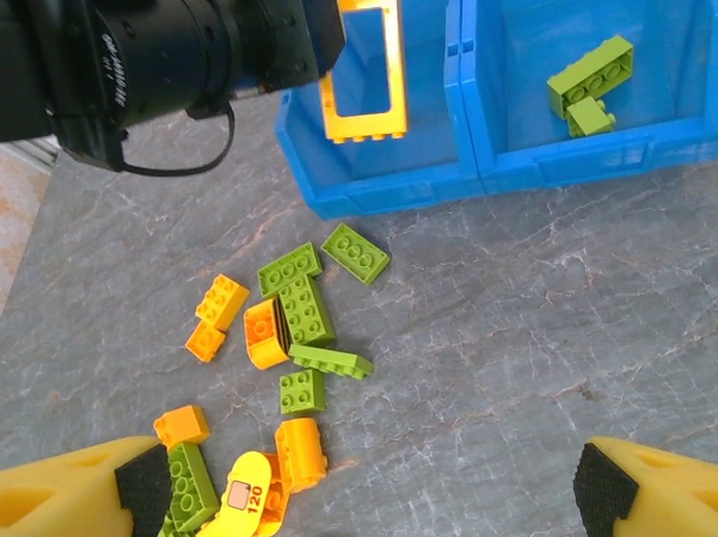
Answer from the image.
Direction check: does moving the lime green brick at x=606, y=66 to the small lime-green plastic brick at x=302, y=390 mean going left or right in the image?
left
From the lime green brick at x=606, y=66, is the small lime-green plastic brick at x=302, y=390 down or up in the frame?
down
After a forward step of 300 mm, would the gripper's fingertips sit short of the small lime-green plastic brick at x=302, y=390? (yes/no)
no
